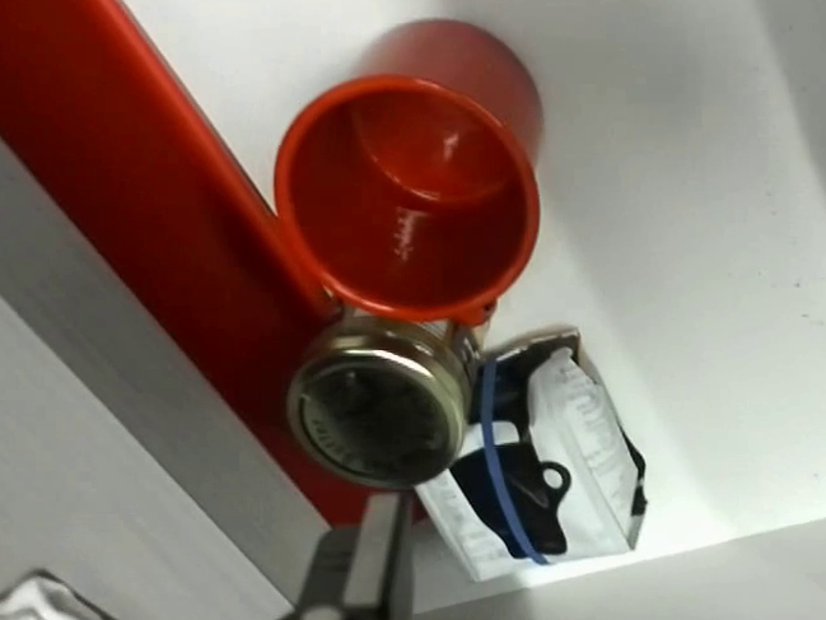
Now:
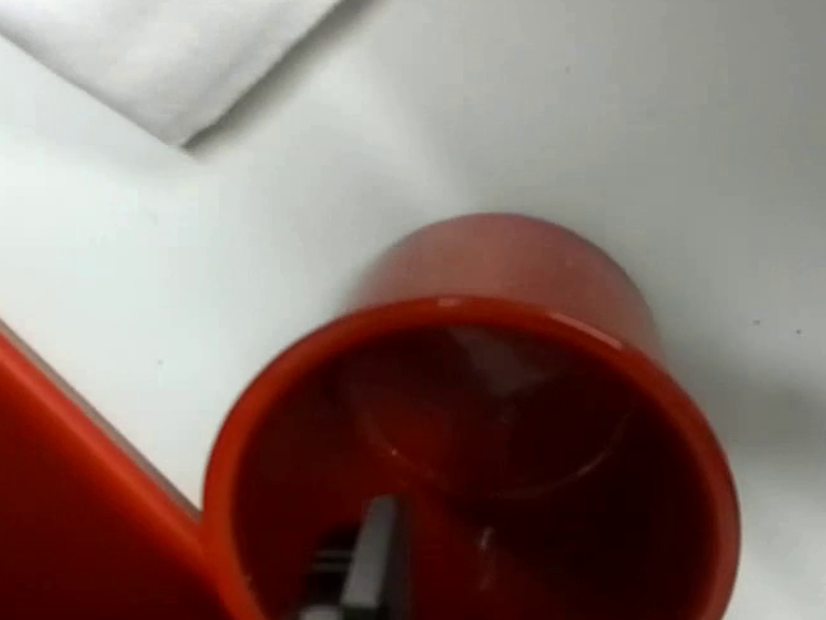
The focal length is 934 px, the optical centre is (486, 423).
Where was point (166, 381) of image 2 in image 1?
[236, 86]
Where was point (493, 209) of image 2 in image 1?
[458, 19]
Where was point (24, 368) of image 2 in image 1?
[147, 59]
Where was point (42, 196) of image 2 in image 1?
out of view
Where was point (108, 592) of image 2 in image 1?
[179, 217]
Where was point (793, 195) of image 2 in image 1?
[634, 49]
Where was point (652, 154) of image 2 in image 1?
[557, 6]
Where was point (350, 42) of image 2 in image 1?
out of view
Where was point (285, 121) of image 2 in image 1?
out of view
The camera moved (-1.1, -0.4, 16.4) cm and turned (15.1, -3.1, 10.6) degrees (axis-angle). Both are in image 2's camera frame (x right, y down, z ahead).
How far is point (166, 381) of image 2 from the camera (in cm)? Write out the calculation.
In image 1: (236, 86)
Lens distortion: small
With the camera's turn undone = (236, 86) rotated by (-15.1, 3.1, -10.6) degrees = (269, 390)
Disparity in x = 269 - 166 = 103 px
Pixels from centre = 269 - 486 = -217 px
Depth = (focal length * move right - pixels from centre * move ahead) / disparity = (934 * (-1.1) - (-217) * 16.4) / 103 = (-1027.4 - (-3558.8)) / 103 = 2531.4 / 103 = 24.6 cm
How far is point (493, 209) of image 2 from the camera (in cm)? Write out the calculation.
In image 1: (458, 19)
Lens distortion: small
With the camera's turn undone = (458, 19) rotated by (-15.1, 3.1, -10.6) degrees = (462, 293)
Disparity in y = 293 - 209 = 84 px
Pixels from centre = 293 - 423 = -130 px
Depth = (focal length * move down - pixels from centre * move ahead) / disparity = (934 * (-0.4) - (-130) * 16.4) / 84 = (-373.6 - (-2132)) / 84 = 1758.4 / 84 = 20.9 cm
